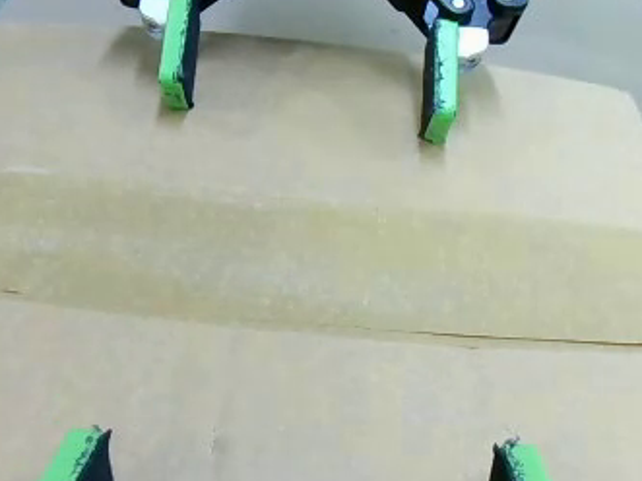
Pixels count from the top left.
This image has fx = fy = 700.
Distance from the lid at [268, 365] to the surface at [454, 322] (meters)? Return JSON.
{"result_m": 0.052}

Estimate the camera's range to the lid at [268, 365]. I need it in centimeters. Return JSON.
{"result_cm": 17.0}

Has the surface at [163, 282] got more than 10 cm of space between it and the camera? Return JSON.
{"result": true}

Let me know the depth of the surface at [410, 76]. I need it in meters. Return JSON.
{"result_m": 0.271}

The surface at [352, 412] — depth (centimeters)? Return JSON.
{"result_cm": 15.4}

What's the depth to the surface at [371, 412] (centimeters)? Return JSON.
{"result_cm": 15.5}

